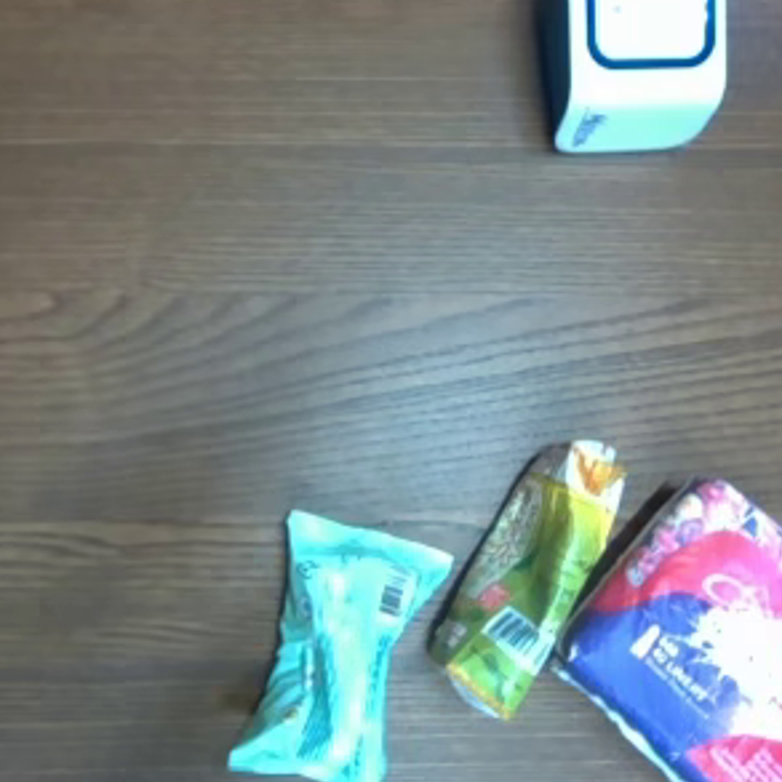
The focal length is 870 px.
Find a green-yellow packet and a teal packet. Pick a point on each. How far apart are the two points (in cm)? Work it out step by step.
Green-yellow packet: at (545, 543), depth ≈ 42.3 cm
Teal packet: at (366, 577), depth ≈ 43.1 cm
Gap across the image ≈ 9.0 cm
Depth gap = 43.1 − 42.3 = 0.8 cm
Straight-line distance = √(gap across the image² + depth gap²) = √(9.0² + 0.8²) = 9.0 cm
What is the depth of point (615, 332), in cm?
50.3
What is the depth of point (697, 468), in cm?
48.9
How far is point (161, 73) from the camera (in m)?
0.512
